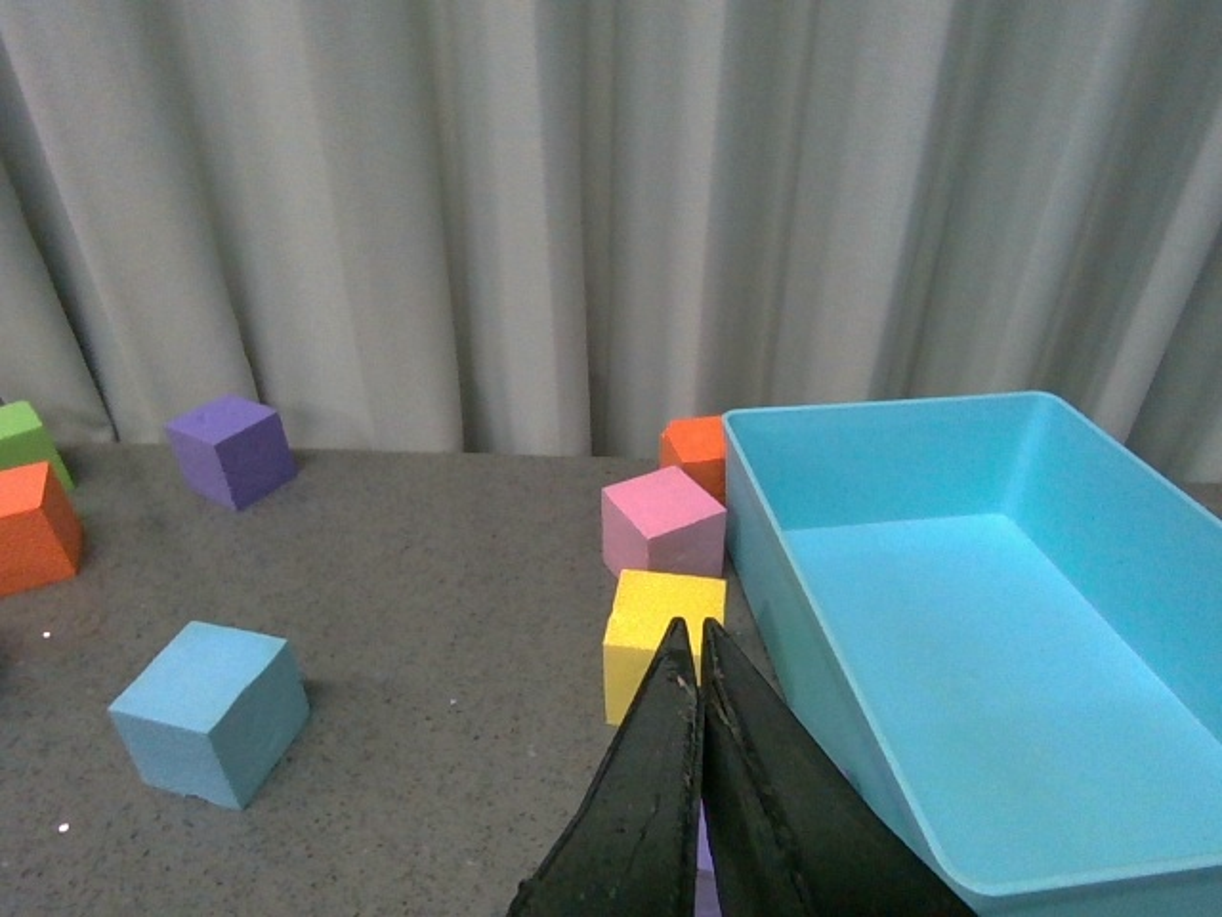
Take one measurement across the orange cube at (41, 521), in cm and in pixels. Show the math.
Real size ~ 8.4 cm
Opposite edges: (41, 463), (41, 585)
Size in the image = 585 - 463 = 122 px
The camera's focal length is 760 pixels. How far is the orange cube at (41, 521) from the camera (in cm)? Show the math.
Distance = focal length * real size / size in the image = 760 * 8.4 / 122 = 52.3 cm
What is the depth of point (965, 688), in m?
0.431
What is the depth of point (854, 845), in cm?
6.3
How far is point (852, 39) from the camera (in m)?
0.514
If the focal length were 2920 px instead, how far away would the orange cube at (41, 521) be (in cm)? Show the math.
Distance = focal length * real size / size in the image = 2920 * 8.4 / 122 = 201.0 cm
